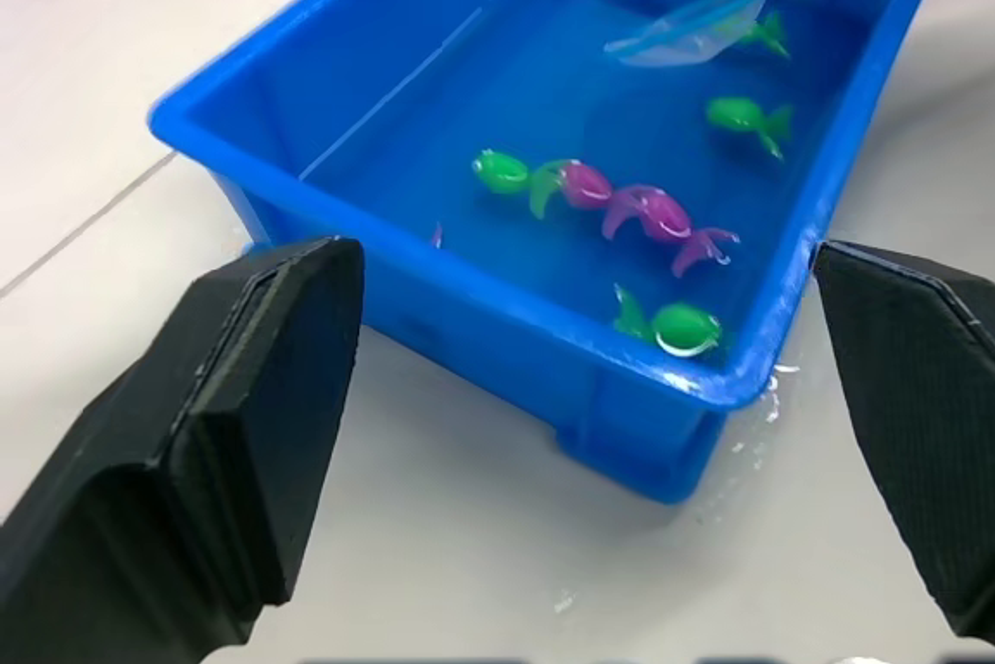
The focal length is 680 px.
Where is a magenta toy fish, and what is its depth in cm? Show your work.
Location: (662, 215)
Edge pixels: (609, 212), (687, 214)
Size in the image = sqrt((687 - 609)^2 + (214 - 212)^2) = 78 px
Real size: about 2.9 cm
Distance = focal length * real size / size in the image = 680 * 2.9 / 78 = 25.3 cm
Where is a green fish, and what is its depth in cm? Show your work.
Location: (731, 114)
Edge pixels: (709, 120), (789, 133)
Size in the image = sqrt((789 - 709)^2 + (133 - 120)^2) = 81 px
Real size: about 3.5 cm
Distance = focal length * real size / size in the image = 680 * 3.5 / 81 = 29.4 cm
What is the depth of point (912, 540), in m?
0.076
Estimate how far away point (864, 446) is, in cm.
8.7
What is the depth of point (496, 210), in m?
0.272
